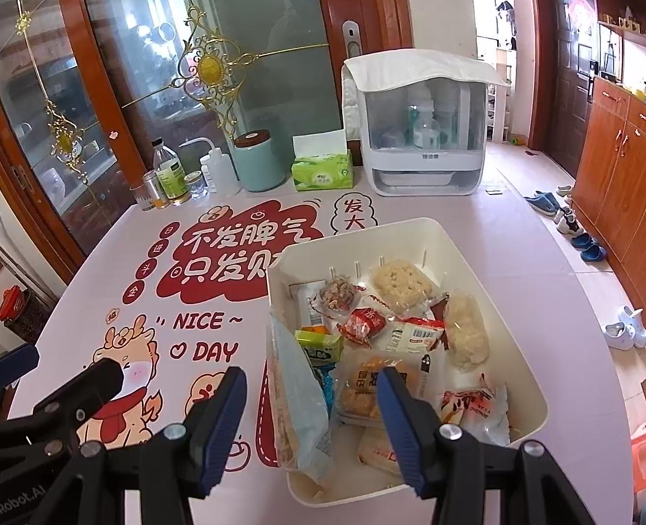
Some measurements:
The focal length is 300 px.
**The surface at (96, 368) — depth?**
That's 97 mm.

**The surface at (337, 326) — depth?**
That's 380 mm.

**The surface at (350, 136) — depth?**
That's 644 mm.

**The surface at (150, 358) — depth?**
That's 391 mm.

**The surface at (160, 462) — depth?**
That's 57 mm.

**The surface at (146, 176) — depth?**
That's 698 mm.

